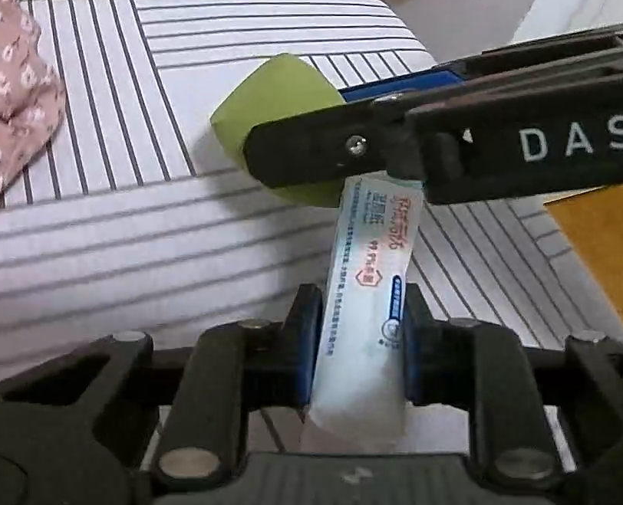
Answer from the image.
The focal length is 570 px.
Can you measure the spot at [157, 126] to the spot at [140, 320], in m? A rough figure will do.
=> Roughly 0.08 m.
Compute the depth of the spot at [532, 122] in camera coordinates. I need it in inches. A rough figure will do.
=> Depth: 3 in.
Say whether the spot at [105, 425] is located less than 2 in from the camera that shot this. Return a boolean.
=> false
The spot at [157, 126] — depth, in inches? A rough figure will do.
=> The depth is 8 in.
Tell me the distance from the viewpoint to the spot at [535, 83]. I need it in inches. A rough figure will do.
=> The camera is 4 in from the spot at [535, 83].
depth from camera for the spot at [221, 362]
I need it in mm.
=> About 96 mm.
